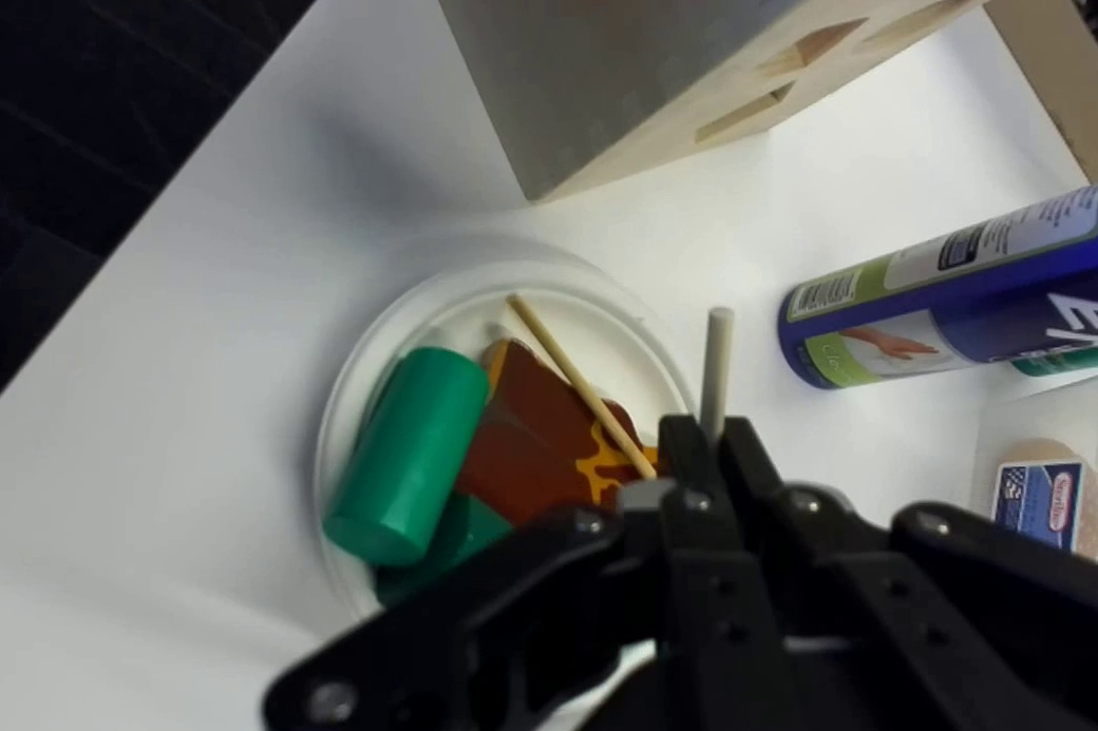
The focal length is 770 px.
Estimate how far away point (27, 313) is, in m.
0.856
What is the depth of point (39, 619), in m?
0.204
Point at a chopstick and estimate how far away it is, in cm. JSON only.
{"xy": [516, 302], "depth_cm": 27.5}
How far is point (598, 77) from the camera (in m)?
0.237
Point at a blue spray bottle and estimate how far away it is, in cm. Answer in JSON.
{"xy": [1079, 272], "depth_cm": 23.6}
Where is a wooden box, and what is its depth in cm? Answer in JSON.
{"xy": [624, 82], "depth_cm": 22.9}
